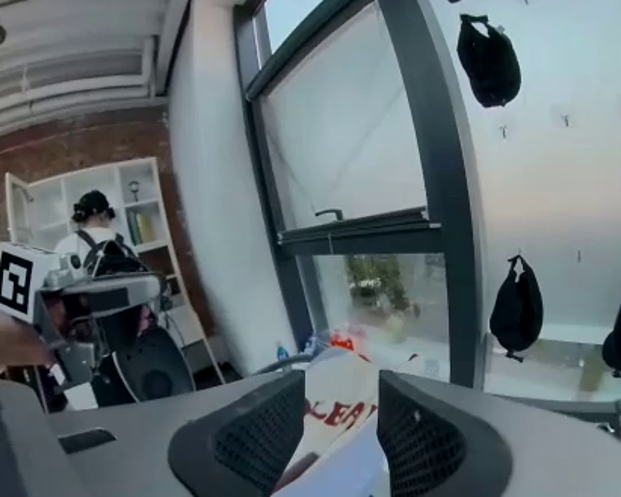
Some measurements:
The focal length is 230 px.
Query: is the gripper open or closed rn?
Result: Open, fingers apart
Query: Compute the norm of the vector from the spot at (333, 411) to the spot at (327, 296).
Result: It comes to 81.3 centimeters.
Query: Check: the spot at (422, 321) nearer than 43 centimeters to camera? Write 1 for yes and 0 for no.
Result: 0
Query: the spot at (163, 127) vs the spot at (224, 118), which is further away
Result: The spot at (163, 127) is the more distant one.
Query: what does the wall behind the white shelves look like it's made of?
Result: Brick
Query: Check whether the distance from the camera to the spot at (333, 411) is below 50 centimeters. Write 1 for yes and 0 for no.
Result: 1
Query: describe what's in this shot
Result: A tilted wrist-camera view of a room with two dark gripper fingers in front of a white bag with red lettering, a tall dark-framed window, black bags hanging on a pale wall, and a person in a black cap near white shelves.
